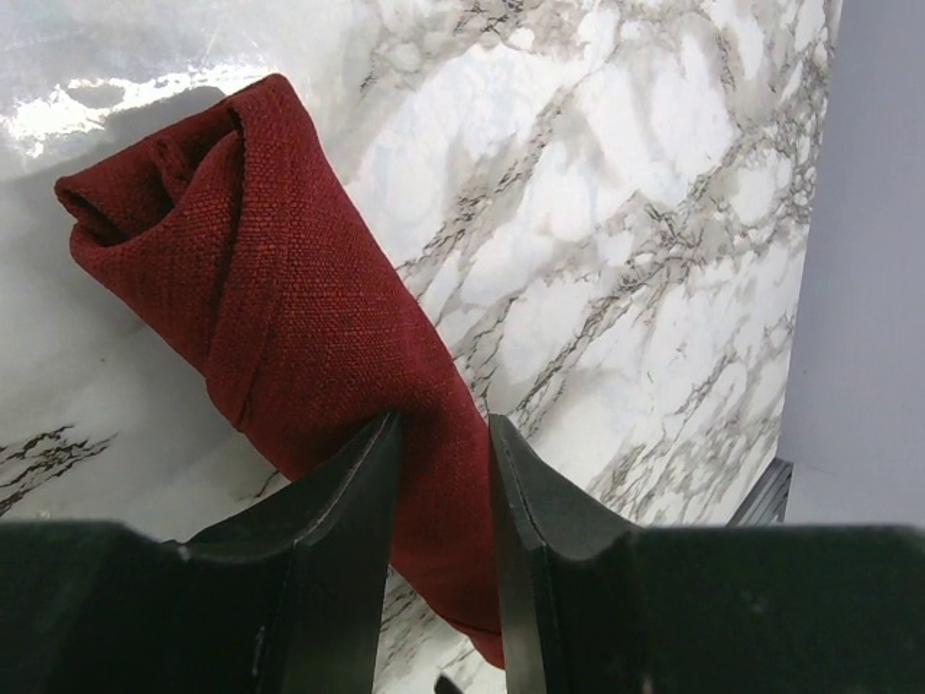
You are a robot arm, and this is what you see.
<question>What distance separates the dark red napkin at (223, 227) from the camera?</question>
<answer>0.111 metres</answer>
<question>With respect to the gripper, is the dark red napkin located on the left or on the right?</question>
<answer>Left</answer>
